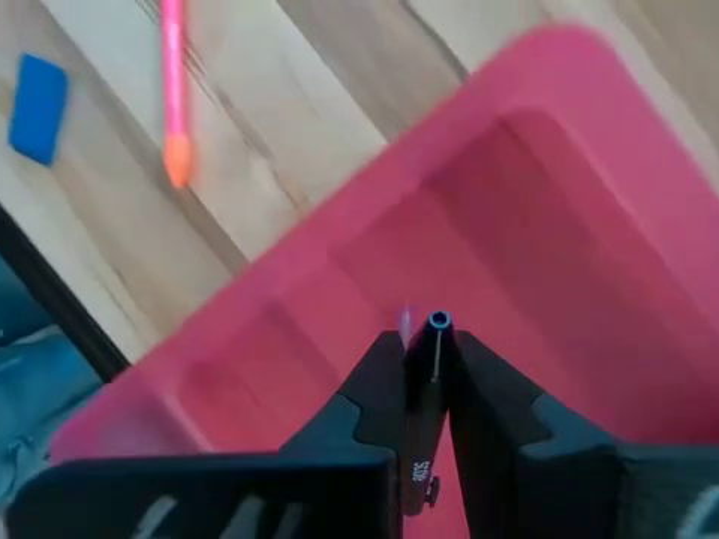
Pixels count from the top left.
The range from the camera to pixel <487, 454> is 7.5 centimeters.
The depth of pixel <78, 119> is 24.7 centimeters.
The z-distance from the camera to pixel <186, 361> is 25.9 centimeters.
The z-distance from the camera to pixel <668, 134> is 18.3 centimeters.
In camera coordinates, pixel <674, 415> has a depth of 20.2 centimeters.
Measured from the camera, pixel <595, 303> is 20.2 centimeters away.
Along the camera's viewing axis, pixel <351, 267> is 22.6 centimeters out.
